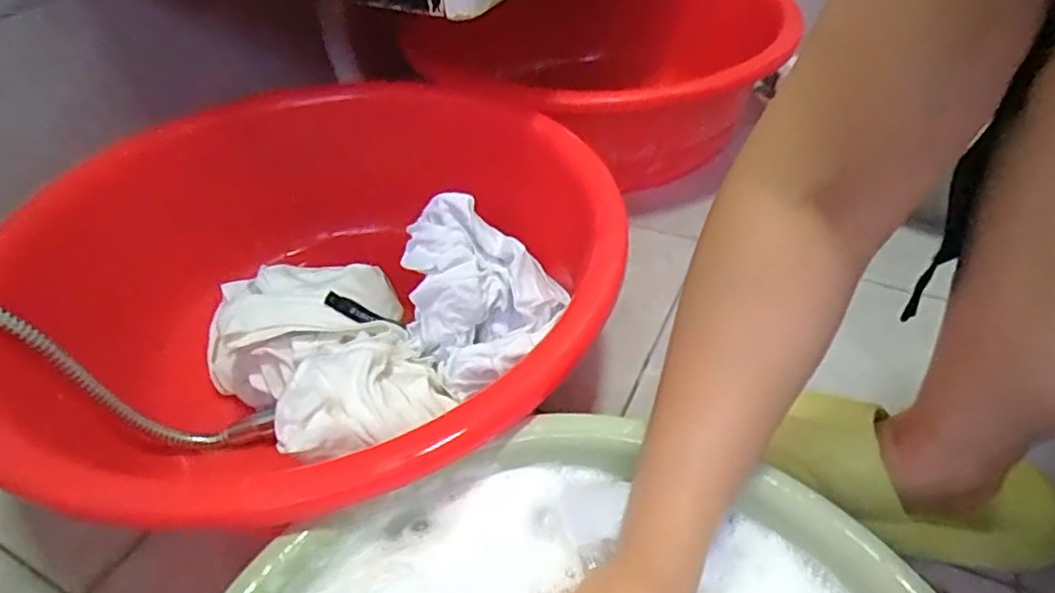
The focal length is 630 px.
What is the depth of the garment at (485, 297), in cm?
50.6
